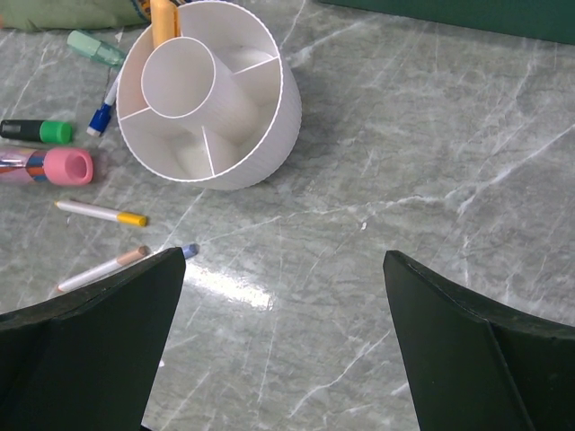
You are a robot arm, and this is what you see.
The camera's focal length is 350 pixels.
viewer distance to the spot at (338, 381) (cm)	33.5
camera proximity the spot at (140, 270) vs the spot at (461, 406)	spot at (461, 406)
Euclidean the spot at (338, 381)–the spot at (381, 140) (cm)	23.3
the spot at (108, 95) distance to camera (cm)	40.7
the spot at (381, 140) depth estimate (cm)	33.7
distance from the spot at (108, 95) to the spot at (243, 342) (cm)	31.8
range the spot at (140, 270) to the spot at (286, 375) (cm)	27.7
